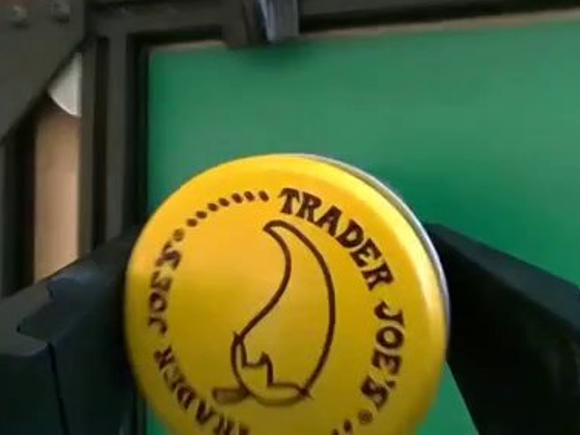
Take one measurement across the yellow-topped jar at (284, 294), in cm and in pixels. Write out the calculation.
Physical size ~ 4.6 cm
Opposite edges: (125, 294), (448, 294)
Size in the image = 448 - 125 = 323 px
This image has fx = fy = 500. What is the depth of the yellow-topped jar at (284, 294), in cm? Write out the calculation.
Depth = focal length * physical size / size in the image = 500 * 4.6 / 323 = 7.1 cm
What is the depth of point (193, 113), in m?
0.191
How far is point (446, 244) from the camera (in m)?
0.092
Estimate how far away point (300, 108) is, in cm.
17.9
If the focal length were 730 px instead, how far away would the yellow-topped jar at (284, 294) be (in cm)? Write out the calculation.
Depth = focal length * physical size / size in the image = 730 * 4.6 / 323 = 10.4 cm
